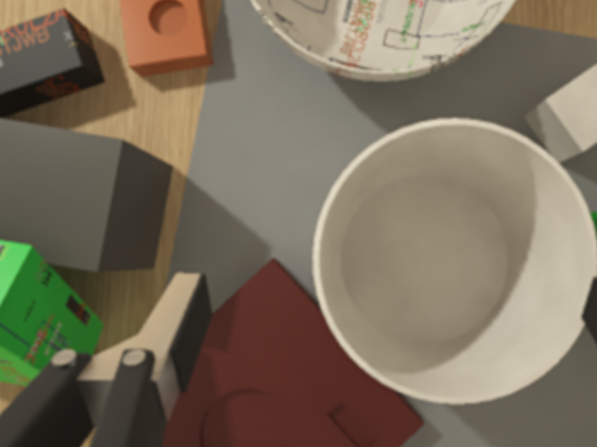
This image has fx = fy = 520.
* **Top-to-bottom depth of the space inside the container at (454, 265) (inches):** 3.2 in
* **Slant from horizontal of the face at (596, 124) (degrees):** 0 deg
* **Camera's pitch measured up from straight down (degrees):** 7 deg
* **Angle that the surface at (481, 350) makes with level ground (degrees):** 83 deg
